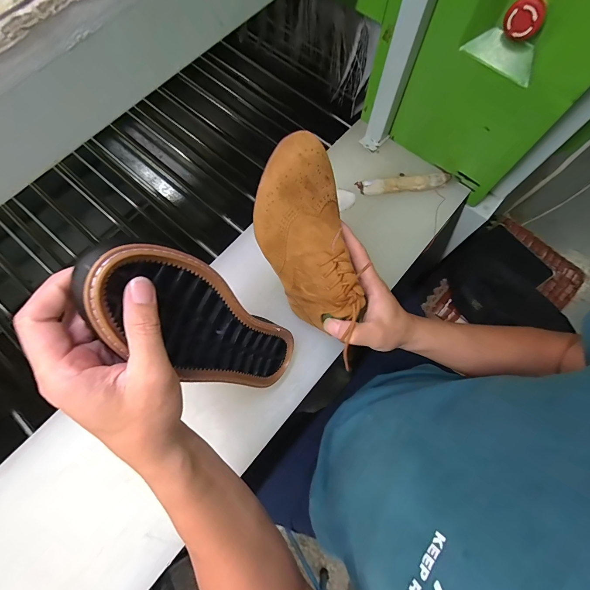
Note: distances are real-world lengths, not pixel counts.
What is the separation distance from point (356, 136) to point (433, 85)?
137 millimetres

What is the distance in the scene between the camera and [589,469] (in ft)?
0.630

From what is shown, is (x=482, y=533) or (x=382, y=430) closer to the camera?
(x=482, y=533)

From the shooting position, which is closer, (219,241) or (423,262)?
(219,241)

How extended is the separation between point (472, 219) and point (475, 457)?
17.84 inches

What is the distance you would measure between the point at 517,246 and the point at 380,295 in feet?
1.860

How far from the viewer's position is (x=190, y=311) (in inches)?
10.91

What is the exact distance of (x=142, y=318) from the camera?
21.9 centimetres

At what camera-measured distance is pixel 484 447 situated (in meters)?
0.255

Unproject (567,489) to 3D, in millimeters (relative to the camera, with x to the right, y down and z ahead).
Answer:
(169, 121, 193)

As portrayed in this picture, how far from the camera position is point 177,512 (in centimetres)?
24.8

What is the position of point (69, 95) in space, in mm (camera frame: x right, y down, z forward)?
(-278, -246, 384)

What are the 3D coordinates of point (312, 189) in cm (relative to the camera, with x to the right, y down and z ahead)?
(1.6, -9.6, 28.2)

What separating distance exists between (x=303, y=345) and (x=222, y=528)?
285 millimetres

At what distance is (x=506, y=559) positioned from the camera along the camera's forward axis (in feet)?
0.631

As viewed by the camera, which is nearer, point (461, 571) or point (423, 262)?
point (461, 571)

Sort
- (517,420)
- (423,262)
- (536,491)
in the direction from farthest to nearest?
(423,262)
(517,420)
(536,491)

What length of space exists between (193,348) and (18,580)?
0.463 m

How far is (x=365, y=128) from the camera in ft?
1.833

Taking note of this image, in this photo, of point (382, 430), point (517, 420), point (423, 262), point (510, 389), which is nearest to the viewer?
point (517, 420)

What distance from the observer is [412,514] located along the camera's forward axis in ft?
0.869

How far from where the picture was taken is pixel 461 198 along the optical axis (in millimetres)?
536

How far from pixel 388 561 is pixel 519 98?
53.0 cm
